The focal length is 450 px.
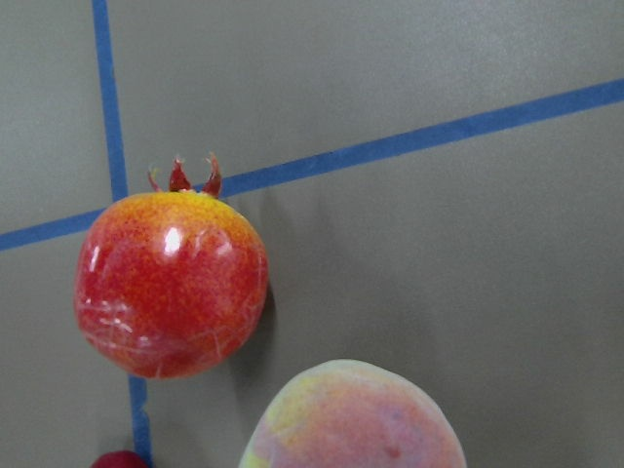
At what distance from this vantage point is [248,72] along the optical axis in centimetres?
24.0

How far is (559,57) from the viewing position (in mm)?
202

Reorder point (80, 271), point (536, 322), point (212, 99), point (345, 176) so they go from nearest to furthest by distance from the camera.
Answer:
point (80, 271) < point (536, 322) < point (345, 176) < point (212, 99)

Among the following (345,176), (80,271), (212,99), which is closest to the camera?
(80,271)

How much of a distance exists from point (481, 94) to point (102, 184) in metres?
0.206

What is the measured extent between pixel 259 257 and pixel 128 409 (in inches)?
4.72

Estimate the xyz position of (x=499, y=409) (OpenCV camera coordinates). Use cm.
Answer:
(7.9, 7.5, 19.0)

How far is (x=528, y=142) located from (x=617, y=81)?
1.76 inches

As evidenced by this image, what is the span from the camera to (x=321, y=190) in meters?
0.222

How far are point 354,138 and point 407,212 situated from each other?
0.045m

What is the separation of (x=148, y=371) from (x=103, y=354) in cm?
1.9

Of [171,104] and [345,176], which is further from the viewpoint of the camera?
[171,104]

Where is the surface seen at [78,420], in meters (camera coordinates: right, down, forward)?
(-0.125, 0.101, 0.241)

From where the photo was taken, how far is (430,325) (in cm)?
20.1

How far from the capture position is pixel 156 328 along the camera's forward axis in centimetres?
16.4

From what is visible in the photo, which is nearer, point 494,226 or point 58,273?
point 494,226

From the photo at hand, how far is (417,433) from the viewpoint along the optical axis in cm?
14.1

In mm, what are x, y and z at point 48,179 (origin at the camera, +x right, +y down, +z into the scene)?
(-156, -31, 265)

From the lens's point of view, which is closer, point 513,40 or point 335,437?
point 335,437

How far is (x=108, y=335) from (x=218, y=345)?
0.040 meters

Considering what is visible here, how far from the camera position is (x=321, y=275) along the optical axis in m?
0.216

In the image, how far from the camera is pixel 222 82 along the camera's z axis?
243 millimetres

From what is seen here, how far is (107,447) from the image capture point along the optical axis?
23.4cm
